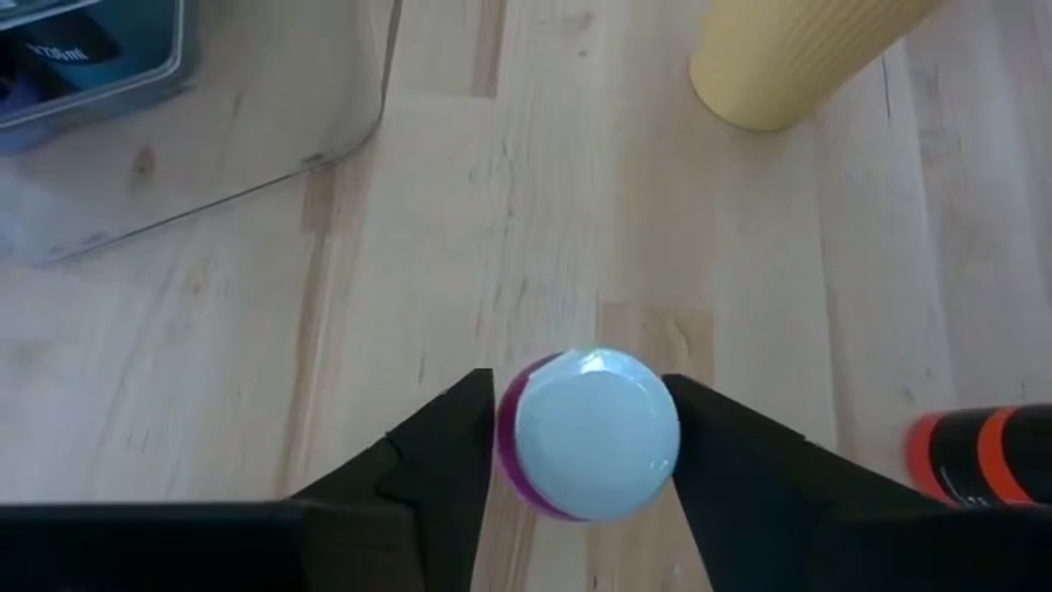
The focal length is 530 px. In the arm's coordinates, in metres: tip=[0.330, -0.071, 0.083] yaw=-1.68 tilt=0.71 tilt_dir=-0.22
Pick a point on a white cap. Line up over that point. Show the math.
White cap: at (597, 420)
Going straight down, the gripper lands at: (579, 394)
Offset right in the picture ≈ 0.000 m
Offset up in the picture ≈ -0.008 m
Picture right, in the arm's axes = (cos(yaw), sin(yaw)) = (cos(-1.68), sin(-1.68)) = (-0.109, -0.994)
Picture up, in the arm's axes = (-sin(yaw), cos(yaw)) = (0.994, -0.109)
Move = offset right * picture right + offset up * picture up = 0.000 * (-0.109, -0.994) + (-0.008) * (0.994, -0.109) = (-0.008, 0.001) m
New position = tip + move = (0.330, -0.071) + (-0.008, 0.001) = (0.322, -0.070) m
Distance to move = sqrt((-0.008)^2 + 0.001^2) = 0.008 m
Already lined up (within 0.02 m)? 0.008 < 0.02, so yes
